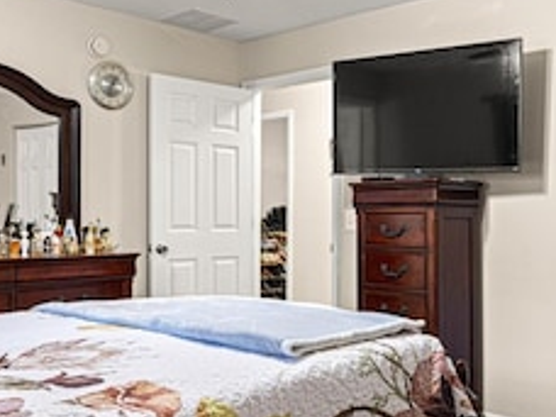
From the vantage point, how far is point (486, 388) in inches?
156

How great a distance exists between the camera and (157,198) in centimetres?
473

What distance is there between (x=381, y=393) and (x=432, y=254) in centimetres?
196

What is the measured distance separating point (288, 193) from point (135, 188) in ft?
7.28

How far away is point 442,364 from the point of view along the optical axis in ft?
6.82

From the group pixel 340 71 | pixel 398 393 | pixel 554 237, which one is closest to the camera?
pixel 398 393

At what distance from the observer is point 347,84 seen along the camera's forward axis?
4432mm

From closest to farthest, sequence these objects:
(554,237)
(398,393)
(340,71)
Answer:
(398,393) < (554,237) < (340,71)

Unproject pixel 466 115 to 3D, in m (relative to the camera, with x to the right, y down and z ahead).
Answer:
(1.00, -0.49, 3.84)

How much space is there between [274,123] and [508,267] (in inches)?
147

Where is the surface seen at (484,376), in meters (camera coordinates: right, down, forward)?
(1.13, 0.92, 3.97)

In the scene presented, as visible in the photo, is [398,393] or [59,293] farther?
[59,293]

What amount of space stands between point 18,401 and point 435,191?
265 centimetres

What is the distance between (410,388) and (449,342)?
6.38 ft

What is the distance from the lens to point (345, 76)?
14.6 ft

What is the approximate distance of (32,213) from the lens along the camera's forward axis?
4.29m

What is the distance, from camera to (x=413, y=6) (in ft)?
14.1

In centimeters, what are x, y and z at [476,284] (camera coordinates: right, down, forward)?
(109, 41, 395)

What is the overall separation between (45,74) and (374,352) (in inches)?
122

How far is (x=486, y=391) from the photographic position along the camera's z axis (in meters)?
3.97

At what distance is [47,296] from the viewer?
3937 millimetres

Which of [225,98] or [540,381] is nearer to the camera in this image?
[540,381]
